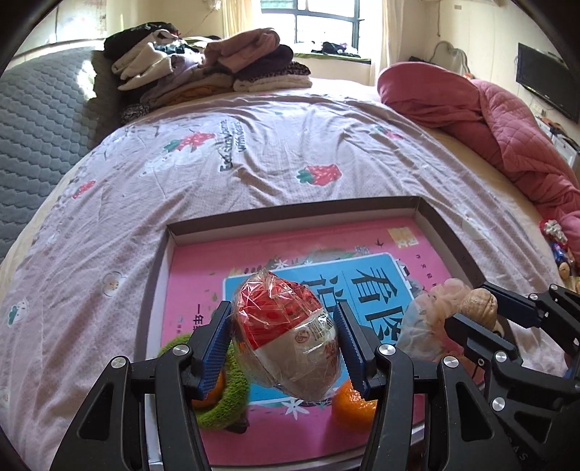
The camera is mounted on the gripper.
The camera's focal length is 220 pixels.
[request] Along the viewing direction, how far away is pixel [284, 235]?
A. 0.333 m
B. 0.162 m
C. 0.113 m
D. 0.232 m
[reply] D
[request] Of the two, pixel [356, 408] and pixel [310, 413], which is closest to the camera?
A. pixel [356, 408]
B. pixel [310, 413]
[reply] A
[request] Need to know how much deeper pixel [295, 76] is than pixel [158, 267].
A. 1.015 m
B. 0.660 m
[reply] B
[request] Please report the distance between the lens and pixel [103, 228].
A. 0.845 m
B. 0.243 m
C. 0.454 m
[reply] B
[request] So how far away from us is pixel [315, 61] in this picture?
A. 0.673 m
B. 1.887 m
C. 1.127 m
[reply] B
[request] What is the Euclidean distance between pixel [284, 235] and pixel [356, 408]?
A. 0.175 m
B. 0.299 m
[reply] A
